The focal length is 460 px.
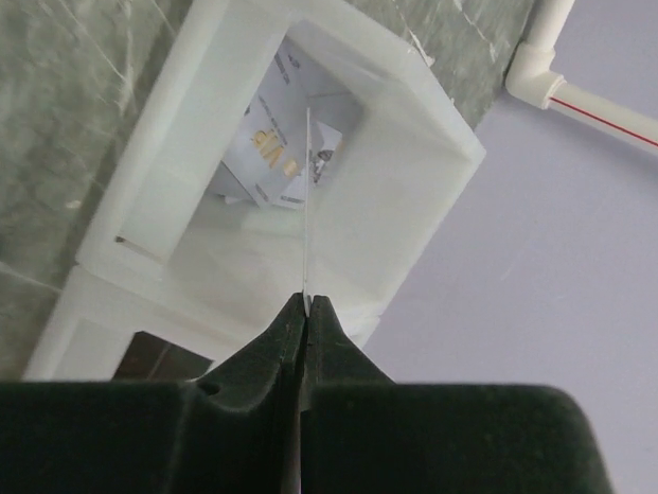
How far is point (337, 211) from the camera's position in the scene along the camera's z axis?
30.5 cm

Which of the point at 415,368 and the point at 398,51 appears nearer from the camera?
the point at 398,51

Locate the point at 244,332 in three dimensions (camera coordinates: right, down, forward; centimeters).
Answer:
(-3.2, 3.2, 17.2)

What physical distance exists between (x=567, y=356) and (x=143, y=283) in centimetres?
38.3

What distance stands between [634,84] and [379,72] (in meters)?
0.363

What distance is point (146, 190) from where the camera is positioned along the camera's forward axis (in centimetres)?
15.4

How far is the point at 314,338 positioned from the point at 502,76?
1.396 ft

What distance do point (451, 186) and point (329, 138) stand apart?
0.254 ft

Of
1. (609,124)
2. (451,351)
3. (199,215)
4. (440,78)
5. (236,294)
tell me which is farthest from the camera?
(451,351)

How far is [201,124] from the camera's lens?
5.93 inches

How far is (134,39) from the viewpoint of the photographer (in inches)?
6.26

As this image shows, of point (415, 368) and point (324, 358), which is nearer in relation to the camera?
point (324, 358)

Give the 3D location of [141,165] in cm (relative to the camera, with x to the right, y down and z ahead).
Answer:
(-6.2, -2.7, 15.1)

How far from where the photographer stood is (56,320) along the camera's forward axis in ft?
0.536

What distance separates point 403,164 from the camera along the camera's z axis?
0.284m

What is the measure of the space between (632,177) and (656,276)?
88 mm

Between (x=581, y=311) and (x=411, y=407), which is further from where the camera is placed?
(x=581, y=311)

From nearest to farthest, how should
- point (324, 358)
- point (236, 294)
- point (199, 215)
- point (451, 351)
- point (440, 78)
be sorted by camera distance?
point (324, 358), point (236, 294), point (199, 215), point (440, 78), point (451, 351)

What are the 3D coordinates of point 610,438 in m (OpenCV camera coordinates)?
(0.238, 0.162, 0.387)

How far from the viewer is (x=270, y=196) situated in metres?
0.259

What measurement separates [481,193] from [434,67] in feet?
0.561

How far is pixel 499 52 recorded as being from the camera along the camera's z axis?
1.329ft

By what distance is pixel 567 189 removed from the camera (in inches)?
16.92
